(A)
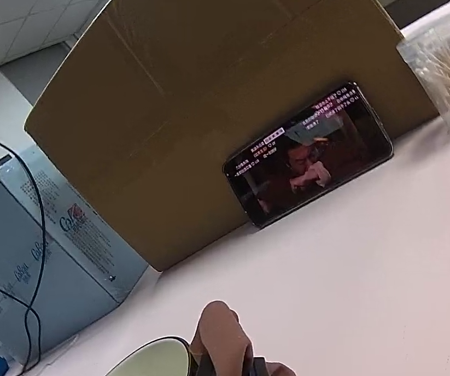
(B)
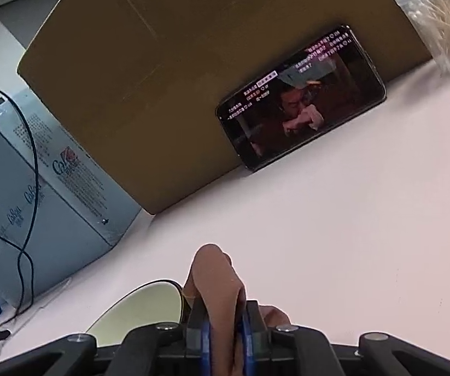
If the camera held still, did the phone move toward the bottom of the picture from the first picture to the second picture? No.
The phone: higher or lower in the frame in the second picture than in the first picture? Higher.
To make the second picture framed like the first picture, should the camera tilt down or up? Up.
